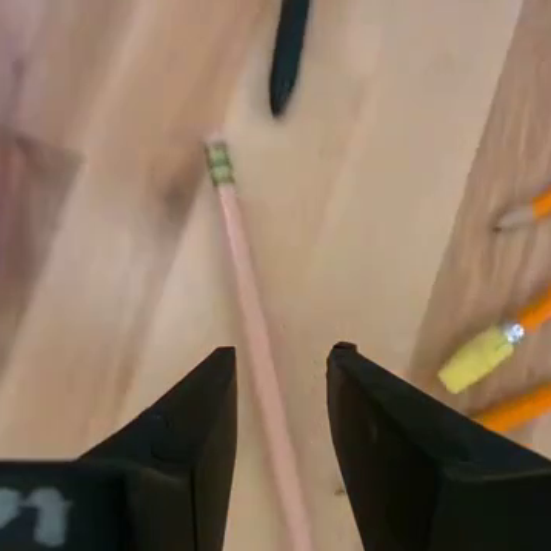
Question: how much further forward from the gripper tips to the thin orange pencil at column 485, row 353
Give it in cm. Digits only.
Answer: 5.2

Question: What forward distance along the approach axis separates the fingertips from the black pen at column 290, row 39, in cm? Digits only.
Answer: 9.7

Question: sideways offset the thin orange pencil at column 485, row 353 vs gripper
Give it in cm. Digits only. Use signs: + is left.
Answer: -7.2

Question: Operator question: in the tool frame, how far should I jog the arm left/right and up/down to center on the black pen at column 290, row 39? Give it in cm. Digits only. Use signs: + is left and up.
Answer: (-0.7, 7.6)

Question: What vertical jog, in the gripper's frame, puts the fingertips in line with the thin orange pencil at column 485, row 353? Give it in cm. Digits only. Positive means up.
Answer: -2.4

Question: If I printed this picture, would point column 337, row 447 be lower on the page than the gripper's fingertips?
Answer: yes

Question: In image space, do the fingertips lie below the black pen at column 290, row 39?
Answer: yes

